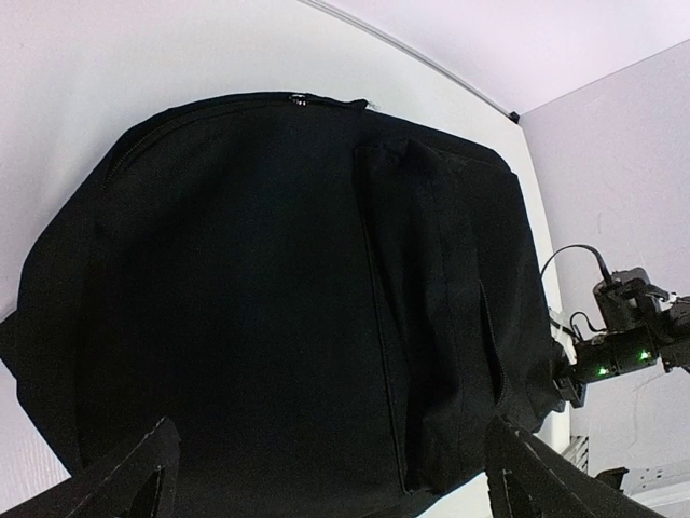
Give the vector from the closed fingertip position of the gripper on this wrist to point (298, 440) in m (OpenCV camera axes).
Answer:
(-0.020, 0.049, 0.084)

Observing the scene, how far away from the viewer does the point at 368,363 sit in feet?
0.68

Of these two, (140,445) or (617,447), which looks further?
(617,447)

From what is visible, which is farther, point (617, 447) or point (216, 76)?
point (617, 447)

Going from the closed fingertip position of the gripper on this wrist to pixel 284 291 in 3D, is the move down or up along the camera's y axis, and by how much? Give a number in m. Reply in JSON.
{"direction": "up", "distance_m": 0.030}

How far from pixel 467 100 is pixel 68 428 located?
692 millimetres

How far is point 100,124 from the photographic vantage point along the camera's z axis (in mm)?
230

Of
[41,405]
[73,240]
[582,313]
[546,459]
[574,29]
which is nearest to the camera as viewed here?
[546,459]

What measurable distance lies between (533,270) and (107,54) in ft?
1.38

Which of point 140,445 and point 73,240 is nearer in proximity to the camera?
point 140,445

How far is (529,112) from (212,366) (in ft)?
2.83

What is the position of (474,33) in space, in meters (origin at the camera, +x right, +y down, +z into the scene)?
(0.236, -0.370, 0.518)

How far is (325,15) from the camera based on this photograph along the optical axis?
417 millimetres

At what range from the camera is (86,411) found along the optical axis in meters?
0.14

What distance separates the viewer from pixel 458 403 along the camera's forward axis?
0.19 meters

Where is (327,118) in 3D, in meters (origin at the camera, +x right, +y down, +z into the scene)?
(-0.006, -0.089, 0.232)

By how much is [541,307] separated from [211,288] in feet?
0.92

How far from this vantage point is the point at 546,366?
0.28 metres

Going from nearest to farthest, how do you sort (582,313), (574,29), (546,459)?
(546,459) → (574,29) → (582,313)

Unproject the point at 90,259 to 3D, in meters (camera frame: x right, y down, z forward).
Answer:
(-0.123, 0.004, 0.156)

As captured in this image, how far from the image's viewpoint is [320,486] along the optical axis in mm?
175

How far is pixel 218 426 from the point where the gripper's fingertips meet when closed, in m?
0.10

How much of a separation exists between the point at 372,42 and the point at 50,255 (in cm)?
47.5

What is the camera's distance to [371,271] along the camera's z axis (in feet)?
0.72

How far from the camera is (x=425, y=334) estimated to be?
0.679 ft

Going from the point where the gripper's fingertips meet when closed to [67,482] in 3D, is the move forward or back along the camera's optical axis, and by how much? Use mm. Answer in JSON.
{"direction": "back", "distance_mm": 42}

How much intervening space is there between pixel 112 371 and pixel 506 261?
265 mm
